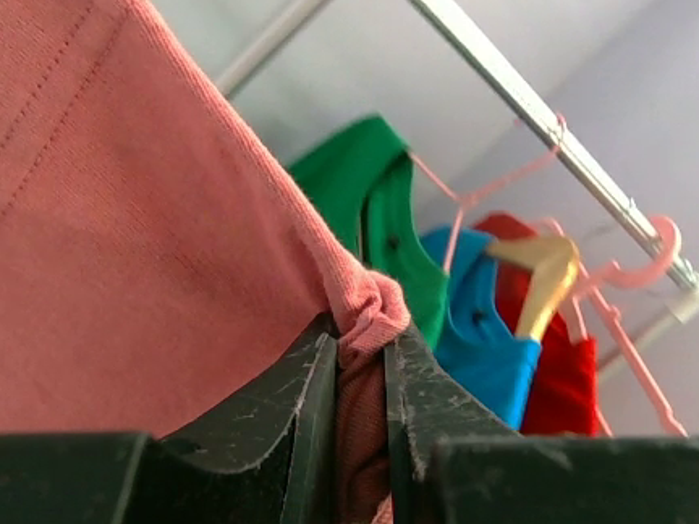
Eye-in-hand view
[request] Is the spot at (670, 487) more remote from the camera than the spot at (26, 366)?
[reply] nope
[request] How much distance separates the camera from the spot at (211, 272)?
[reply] Measured from the camera, the spot at (211, 272) is 5.9 in away.
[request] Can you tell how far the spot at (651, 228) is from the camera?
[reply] Seen from the camera, the spot at (651, 228) lies at a depth of 21.8 in.
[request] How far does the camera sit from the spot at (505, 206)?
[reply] The camera is separated from the spot at (505, 206) by 35.5 in.
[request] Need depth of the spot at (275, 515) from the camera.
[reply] Relative to the camera, the spot at (275, 515) sits at a depth of 2.5 in.
